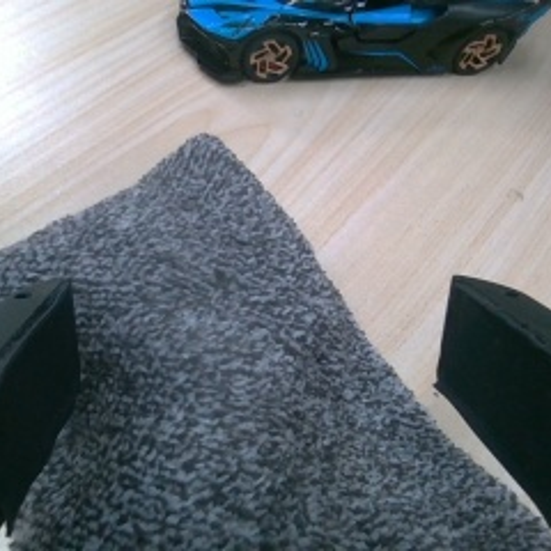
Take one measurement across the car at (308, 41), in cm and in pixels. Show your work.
Physical size ≈ 13.6 cm
Edges: (182, 41), (515, 41)
Size in the image = 515 - 182 = 333 px
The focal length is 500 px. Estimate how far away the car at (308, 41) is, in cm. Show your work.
Depth = focal length · physical size / size in the image = 500 · 13.6 / 333 = 20.4 cm
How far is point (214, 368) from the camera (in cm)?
9.3
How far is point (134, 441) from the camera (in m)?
0.09
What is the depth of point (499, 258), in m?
0.17
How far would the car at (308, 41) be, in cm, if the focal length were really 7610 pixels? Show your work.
Depth = focal length · physical size / size in the image = 7610 · 13.6 / 333 = 310.8 cm
